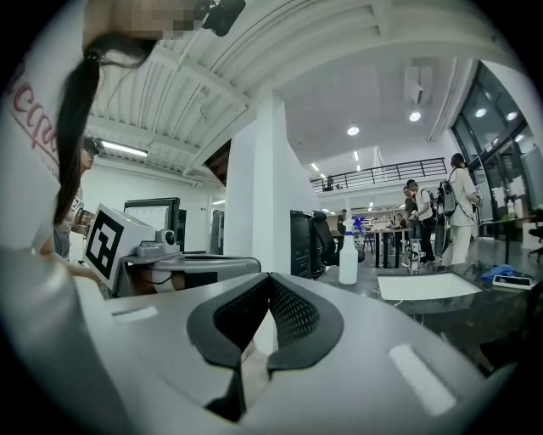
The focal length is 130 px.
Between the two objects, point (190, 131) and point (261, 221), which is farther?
point (190, 131)

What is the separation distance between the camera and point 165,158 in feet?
8.221

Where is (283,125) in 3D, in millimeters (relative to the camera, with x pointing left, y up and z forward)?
(-119, 891, 1120)

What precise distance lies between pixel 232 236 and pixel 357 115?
6.131m

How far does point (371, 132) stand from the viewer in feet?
14.258

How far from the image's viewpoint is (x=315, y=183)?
6667mm

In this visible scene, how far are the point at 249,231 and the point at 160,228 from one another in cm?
137.5

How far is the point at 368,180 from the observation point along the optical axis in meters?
4.623

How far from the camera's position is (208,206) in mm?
3960

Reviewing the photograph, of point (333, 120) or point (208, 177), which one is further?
point (333, 120)

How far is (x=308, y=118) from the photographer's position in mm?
4364

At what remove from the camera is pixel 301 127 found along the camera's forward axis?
4911mm

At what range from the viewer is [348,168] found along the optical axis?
21.639ft

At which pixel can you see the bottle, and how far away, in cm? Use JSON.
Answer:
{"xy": [347, 258], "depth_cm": 47.2}

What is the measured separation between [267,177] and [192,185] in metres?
3.761

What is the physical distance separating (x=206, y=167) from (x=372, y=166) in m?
8.425

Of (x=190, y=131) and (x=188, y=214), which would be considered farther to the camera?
(x=188, y=214)

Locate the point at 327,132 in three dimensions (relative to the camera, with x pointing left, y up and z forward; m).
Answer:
(-2.501, 3.752, 4.950)
